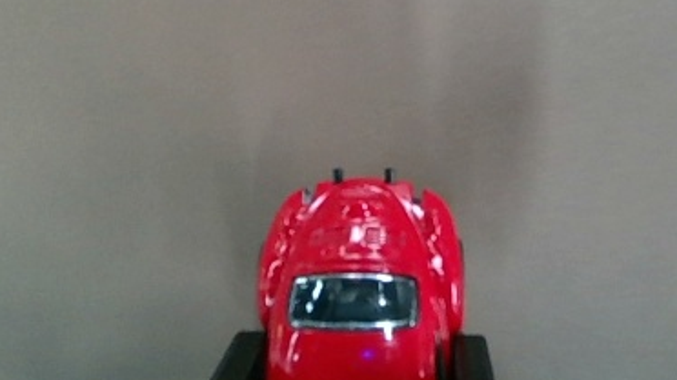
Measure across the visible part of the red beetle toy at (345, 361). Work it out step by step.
Real size ≈ 3.9 cm
Opposite edges: (265, 363), (455, 359)
Apparent size = sqrt((455 - 265)^2 + (363 - 359)^2) = 190 px
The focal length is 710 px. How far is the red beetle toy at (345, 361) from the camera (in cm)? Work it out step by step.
Depth = focal length * real size / apparent size = 710 * 3.9 / 190 = 14.6 cm
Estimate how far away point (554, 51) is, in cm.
17.5
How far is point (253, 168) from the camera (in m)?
0.179
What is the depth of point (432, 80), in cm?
17.6
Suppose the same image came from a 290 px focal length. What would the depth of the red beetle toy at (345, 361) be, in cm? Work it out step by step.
Depth = focal length * real size / apparent size = 290 * 3.9 / 190 = 6.0 cm
